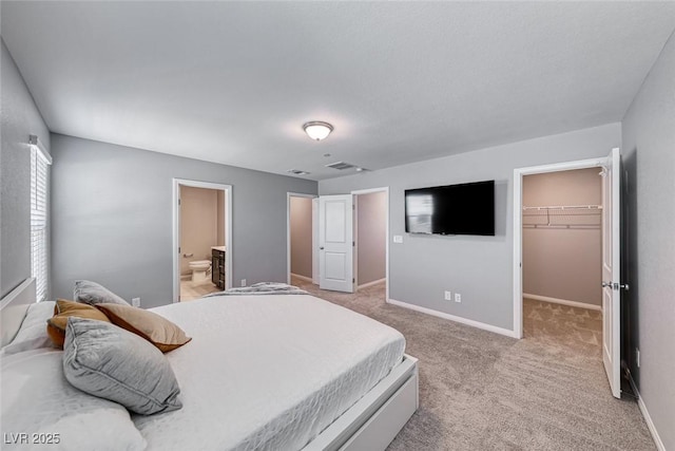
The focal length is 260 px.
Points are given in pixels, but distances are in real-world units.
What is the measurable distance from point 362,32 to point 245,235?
150 inches

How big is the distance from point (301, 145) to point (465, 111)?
6.04 ft

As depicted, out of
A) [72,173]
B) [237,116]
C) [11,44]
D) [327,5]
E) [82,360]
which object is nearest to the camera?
[82,360]

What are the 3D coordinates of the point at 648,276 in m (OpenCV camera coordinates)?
(2.12, 0.35, 1.76)

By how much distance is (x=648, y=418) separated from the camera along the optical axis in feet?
5.72

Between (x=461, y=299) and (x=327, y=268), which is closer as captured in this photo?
(x=461, y=299)

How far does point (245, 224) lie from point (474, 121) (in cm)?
370

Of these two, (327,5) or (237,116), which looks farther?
(237,116)

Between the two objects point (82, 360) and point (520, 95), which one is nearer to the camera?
point (82, 360)

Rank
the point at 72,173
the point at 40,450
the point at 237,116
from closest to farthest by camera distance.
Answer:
the point at 40,450
the point at 237,116
the point at 72,173

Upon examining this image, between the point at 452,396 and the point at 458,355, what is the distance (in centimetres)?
72

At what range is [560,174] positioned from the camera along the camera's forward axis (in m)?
4.28

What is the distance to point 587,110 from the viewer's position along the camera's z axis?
7.36 ft

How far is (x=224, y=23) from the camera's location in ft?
4.26

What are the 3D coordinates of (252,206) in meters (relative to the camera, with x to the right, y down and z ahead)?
(-1.52, -0.34, 4.62)

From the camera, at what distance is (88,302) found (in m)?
1.50

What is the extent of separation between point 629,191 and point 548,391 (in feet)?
5.88

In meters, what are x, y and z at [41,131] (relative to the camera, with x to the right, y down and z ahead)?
(-2.73, -0.87, 2.38)

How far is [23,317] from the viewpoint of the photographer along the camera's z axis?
1.51 meters

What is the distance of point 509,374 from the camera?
235 cm

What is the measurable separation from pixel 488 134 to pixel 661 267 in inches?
72.6

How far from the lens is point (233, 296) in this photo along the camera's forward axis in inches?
104

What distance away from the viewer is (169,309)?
2.23m
